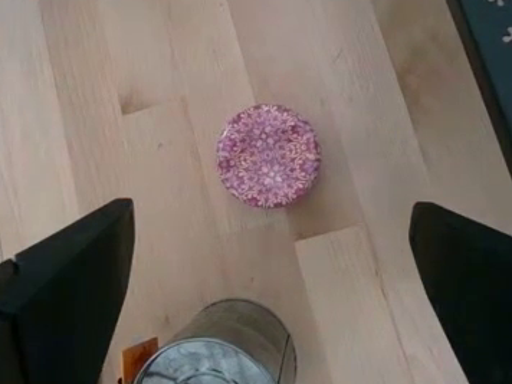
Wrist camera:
I need the approach-axis distance from the fingertips to the pink holder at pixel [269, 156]. Roughly is fine.
16 cm.

